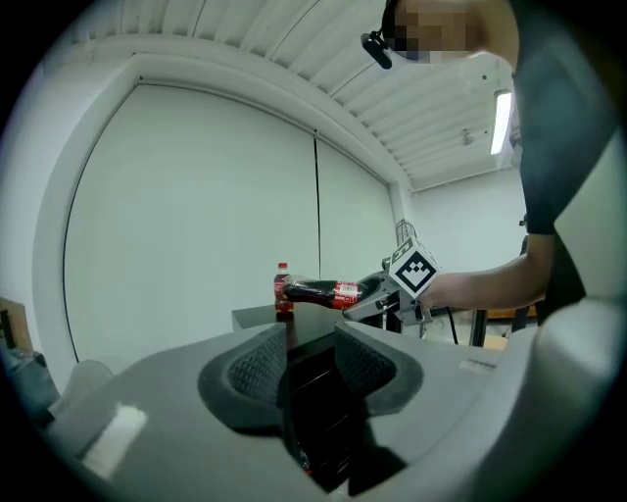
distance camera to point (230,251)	0.78 m.
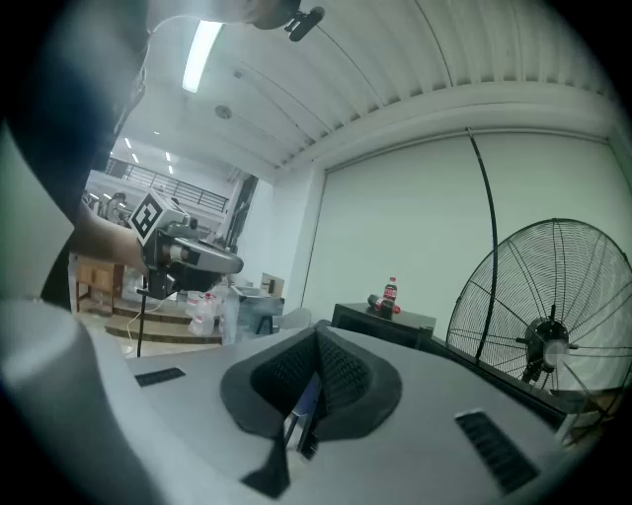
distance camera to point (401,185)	1.17 m.
